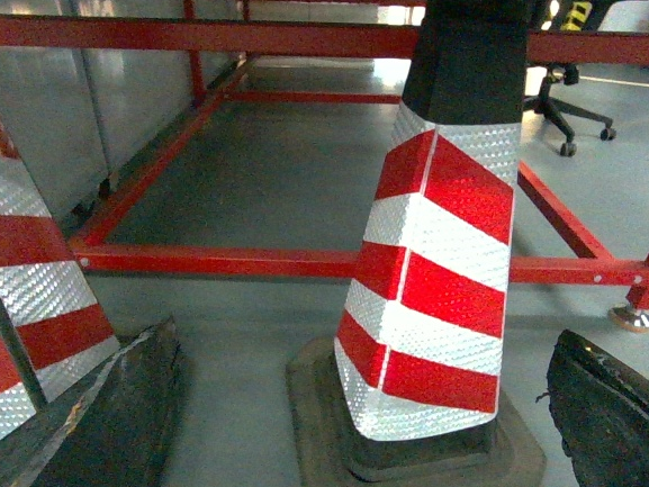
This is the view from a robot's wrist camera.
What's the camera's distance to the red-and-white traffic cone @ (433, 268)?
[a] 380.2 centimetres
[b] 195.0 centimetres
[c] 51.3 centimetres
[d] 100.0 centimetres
c
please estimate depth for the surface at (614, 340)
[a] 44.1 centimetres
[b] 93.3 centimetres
b
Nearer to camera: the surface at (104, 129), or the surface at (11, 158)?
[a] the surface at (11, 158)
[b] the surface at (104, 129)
a
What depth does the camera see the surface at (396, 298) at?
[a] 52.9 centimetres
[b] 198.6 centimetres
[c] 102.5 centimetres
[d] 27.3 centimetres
a
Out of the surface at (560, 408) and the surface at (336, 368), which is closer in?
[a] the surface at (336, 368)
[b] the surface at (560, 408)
b
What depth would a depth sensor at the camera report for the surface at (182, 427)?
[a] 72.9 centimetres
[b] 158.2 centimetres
a
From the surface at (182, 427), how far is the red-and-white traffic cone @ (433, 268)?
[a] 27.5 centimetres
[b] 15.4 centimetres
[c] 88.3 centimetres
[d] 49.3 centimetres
d
